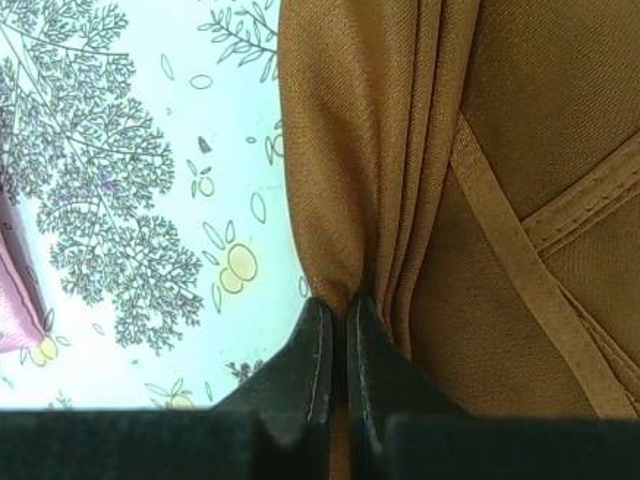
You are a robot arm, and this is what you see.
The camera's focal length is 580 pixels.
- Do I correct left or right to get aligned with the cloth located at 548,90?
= right
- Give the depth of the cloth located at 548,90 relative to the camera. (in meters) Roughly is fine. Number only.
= 0.12
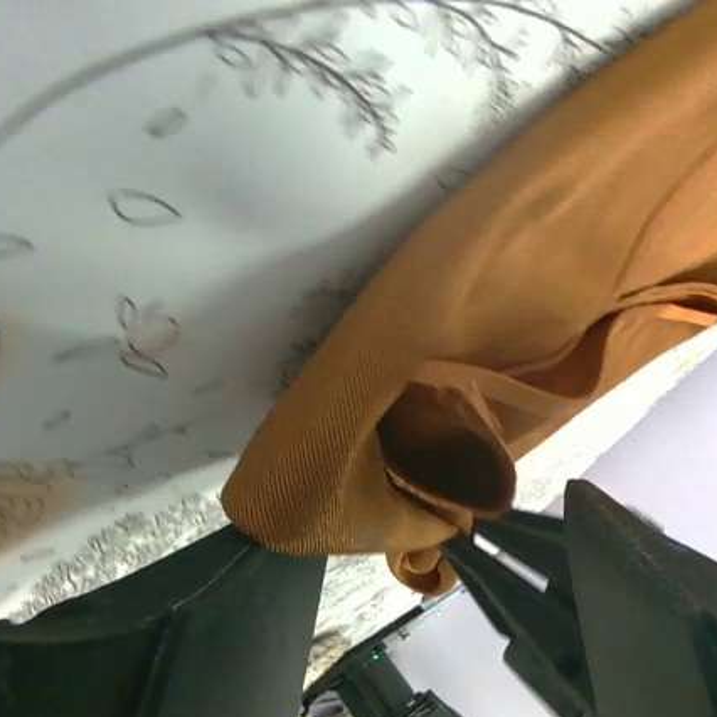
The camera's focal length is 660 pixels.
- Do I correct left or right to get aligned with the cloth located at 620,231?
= right
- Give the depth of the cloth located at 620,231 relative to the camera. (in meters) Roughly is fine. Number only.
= 0.18
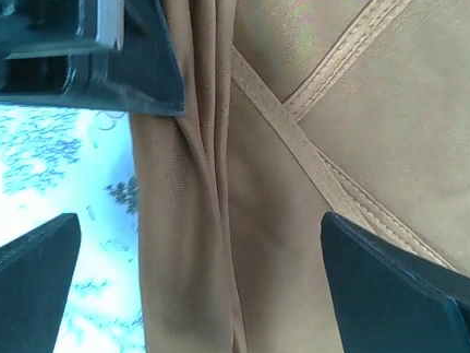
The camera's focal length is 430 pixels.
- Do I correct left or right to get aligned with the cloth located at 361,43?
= right
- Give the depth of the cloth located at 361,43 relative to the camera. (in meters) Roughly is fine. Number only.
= 0.17
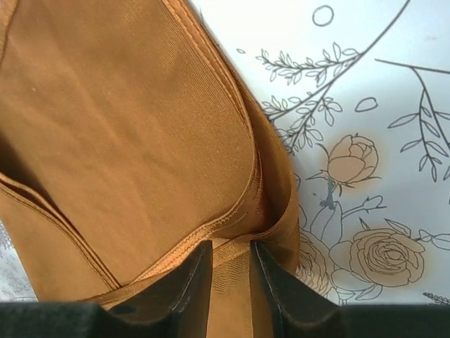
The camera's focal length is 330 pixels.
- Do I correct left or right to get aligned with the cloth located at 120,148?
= left
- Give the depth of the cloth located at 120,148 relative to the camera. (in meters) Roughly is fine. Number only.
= 0.17
